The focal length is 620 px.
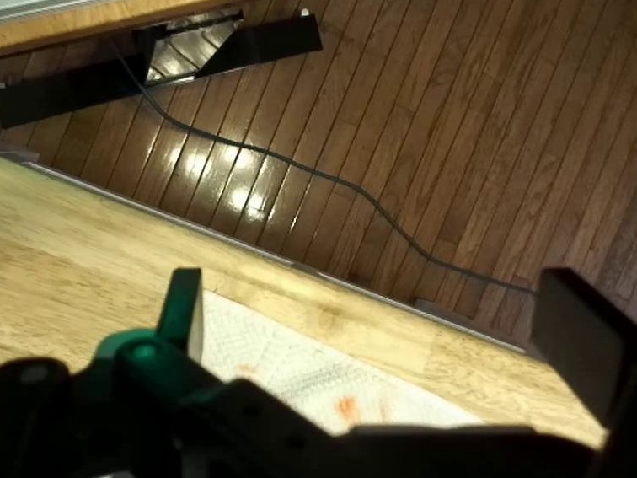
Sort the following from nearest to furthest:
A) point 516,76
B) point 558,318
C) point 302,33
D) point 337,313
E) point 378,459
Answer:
1. point 378,459
2. point 558,318
3. point 337,313
4. point 302,33
5. point 516,76

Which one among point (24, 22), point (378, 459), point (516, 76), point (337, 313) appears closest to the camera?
point (378, 459)

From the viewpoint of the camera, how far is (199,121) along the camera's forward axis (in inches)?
49.37

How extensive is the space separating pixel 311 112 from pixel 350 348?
94.5cm

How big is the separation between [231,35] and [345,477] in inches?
48.64

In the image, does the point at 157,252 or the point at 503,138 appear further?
the point at 503,138

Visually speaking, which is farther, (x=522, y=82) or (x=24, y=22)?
(x=522, y=82)

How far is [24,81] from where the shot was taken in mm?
1108

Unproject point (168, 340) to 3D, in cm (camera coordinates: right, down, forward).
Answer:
(-3.0, 2.0, 12.2)

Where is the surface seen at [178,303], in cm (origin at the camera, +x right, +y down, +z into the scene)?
(-3.1, 1.4, 13.6)

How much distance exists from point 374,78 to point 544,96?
413 millimetres

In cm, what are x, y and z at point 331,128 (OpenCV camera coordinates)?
(2.6, -23.9, 133.8)

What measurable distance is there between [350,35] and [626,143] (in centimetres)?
72.4

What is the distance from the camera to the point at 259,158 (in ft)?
4.268

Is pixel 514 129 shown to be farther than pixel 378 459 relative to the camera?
Yes

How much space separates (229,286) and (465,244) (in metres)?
1.122

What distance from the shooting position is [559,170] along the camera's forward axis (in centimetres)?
150.4

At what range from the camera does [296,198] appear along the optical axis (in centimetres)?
133.6

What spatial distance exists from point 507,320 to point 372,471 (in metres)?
1.506

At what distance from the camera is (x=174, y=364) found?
0.366ft

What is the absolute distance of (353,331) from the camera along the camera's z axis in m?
0.443

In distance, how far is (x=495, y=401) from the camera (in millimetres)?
484

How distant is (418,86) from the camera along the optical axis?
4.533 feet
